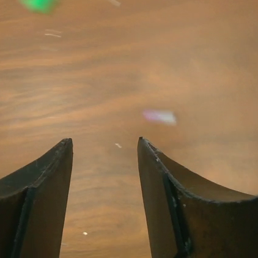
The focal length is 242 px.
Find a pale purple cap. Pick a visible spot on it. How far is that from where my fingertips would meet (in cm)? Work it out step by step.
Where the fingertips would meet: at (104, 143), depth ~ 14.9 cm
Pale purple cap: at (159, 116), depth ~ 31.2 cm
Ahead = object depth - fingertip depth = 31.2 - 14.9 = 16.3 cm
Right of the fingertips ~ 7.1 cm
Down from the fingertips ~ -1.6 cm
Total distance = sqrt(ahead**2 + right**2 + down**2) = sqrt(16.3**2 + 7.1**2 + (-1.6)**2) = 17.9 cm
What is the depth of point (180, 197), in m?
0.066
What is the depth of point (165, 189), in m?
0.080
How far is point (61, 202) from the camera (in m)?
0.112
